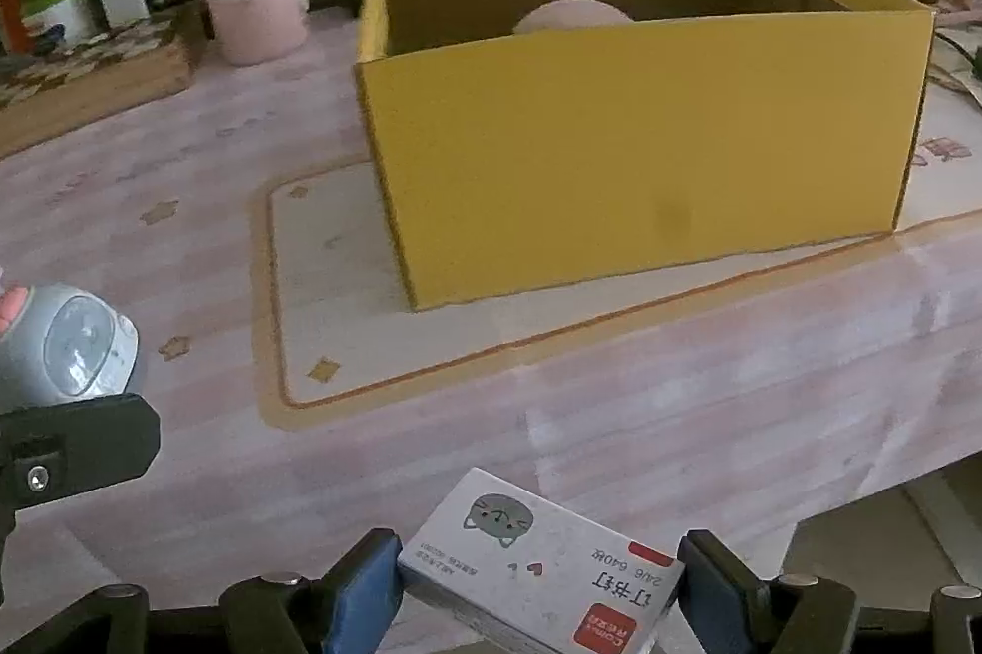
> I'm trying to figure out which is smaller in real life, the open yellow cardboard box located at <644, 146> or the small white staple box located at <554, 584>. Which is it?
The small white staple box
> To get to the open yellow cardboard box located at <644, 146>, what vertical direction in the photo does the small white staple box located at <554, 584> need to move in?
Up
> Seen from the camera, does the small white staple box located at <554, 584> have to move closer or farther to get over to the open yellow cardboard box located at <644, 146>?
Farther
